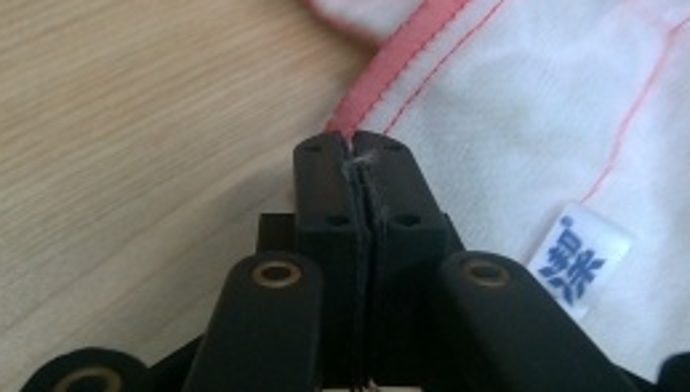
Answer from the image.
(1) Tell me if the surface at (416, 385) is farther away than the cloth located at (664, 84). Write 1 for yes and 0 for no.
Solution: 0
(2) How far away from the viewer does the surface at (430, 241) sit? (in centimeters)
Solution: Roughly 7.7 centimeters from the viewpoint.
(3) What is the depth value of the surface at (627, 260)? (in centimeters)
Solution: 12.5 centimeters.
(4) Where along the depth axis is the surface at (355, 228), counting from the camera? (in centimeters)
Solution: It's roughly 7.7 centimeters from the lens.
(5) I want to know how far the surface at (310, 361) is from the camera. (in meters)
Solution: 0.058 meters.
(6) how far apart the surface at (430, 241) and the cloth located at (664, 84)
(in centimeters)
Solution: They're about 10.3 centimeters apart.
